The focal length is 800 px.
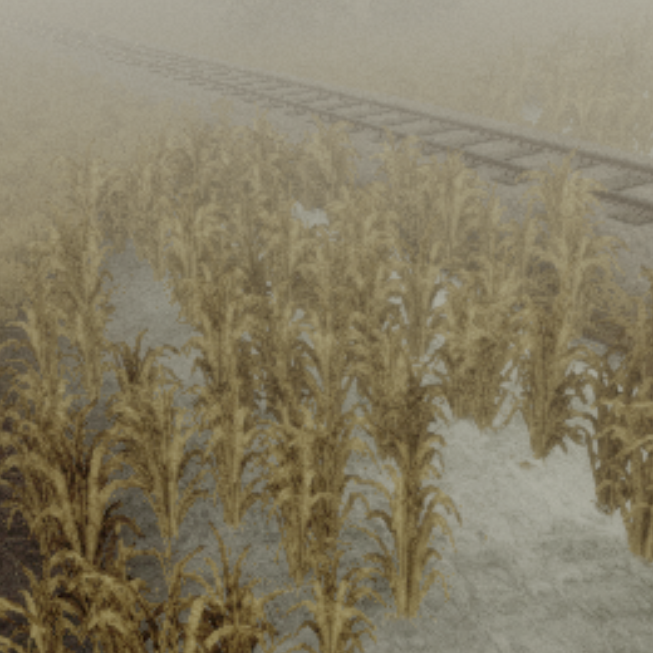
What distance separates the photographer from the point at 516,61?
20.8 metres

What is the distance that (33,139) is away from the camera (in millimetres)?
19741

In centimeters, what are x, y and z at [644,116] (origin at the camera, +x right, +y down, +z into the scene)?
(671, -463, 1783)

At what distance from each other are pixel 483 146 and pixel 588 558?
1049 centimetres

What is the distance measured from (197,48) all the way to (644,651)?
102 feet

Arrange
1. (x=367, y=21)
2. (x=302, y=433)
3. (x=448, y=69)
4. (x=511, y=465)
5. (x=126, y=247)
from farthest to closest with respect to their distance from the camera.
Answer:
1. (x=367, y=21)
2. (x=448, y=69)
3. (x=126, y=247)
4. (x=511, y=465)
5. (x=302, y=433)

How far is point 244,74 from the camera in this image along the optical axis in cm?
2522

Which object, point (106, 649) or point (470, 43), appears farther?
point (470, 43)

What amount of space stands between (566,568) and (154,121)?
57.0 ft

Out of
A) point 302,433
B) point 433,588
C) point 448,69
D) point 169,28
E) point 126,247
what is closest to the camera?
point 302,433

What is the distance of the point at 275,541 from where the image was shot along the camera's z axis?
7.53 metres

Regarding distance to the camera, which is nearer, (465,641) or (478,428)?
(465,641)

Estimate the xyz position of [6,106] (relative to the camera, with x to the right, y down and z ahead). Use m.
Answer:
(-9.83, -6.73, 22.84)

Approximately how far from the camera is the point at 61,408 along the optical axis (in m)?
7.75

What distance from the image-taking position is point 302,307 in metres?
11.1

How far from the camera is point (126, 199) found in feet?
41.4

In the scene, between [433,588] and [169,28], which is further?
[169,28]

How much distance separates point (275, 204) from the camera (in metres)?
12.4

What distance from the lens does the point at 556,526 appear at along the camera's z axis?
787 cm

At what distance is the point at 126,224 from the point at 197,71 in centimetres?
1549

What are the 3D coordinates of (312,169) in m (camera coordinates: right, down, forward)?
(-0.29, -2.85, 14.15)

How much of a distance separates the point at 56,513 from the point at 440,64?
2432 cm

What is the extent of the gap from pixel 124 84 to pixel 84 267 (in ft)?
61.5
